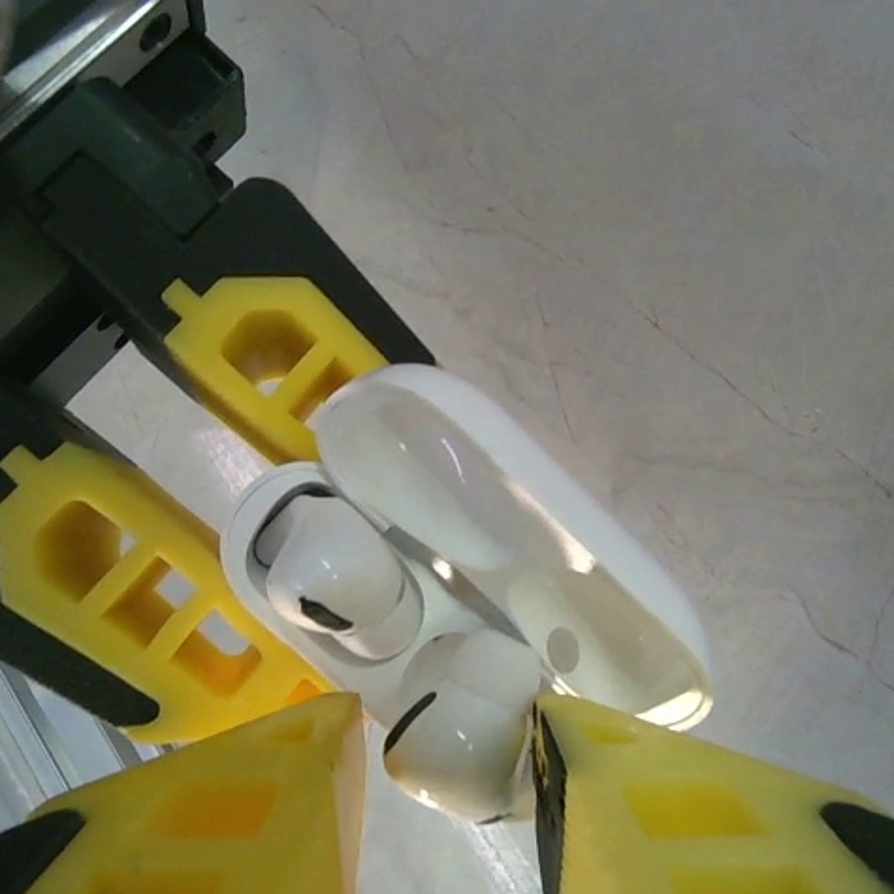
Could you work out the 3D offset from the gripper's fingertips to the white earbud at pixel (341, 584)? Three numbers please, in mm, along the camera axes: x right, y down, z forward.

[-12, -20, -7]

